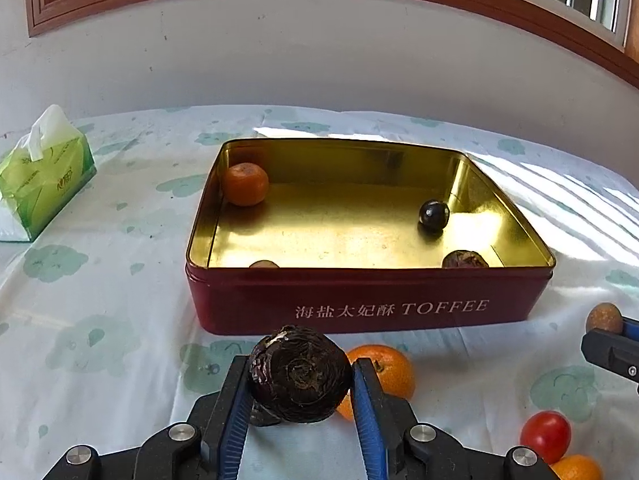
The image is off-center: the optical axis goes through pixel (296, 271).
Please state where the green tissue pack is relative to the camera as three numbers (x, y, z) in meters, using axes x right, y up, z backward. (-0.264, 0.067, -0.235)
